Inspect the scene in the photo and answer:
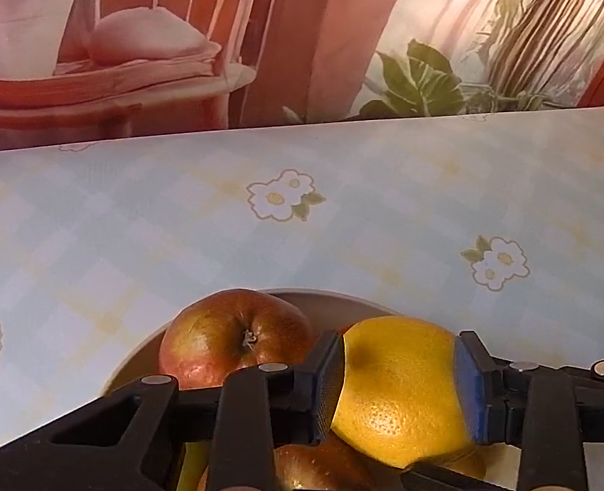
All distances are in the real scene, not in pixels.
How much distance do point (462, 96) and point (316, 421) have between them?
0.493 metres

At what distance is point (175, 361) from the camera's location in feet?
0.636

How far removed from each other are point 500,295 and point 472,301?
0.020 metres

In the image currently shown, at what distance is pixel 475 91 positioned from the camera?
0.528 m

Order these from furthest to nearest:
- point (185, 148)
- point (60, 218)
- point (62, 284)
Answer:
point (185, 148), point (60, 218), point (62, 284)

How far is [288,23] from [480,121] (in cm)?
17.5

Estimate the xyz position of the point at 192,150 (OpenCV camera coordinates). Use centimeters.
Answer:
(-6.9, -5.8, 32.5)

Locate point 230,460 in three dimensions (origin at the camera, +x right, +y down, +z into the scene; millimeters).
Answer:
(-11, 32, 74)

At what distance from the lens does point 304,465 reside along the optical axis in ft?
0.535

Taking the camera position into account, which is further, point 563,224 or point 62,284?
point 563,224

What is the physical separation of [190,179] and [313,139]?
0.091 metres

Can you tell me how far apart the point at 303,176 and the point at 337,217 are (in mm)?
36

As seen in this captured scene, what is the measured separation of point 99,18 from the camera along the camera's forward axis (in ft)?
1.103

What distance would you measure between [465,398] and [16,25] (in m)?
0.368

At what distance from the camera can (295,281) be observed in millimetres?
284

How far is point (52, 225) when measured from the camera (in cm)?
27.4

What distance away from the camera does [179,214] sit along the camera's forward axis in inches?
11.59

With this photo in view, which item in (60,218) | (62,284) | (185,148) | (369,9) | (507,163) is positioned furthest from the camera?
(369,9)

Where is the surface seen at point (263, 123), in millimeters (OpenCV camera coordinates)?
(-37, -113, 489)

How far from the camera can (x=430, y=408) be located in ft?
0.493

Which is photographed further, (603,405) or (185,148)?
(185,148)

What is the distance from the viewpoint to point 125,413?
0.091 meters

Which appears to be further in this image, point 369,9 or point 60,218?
point 369,9
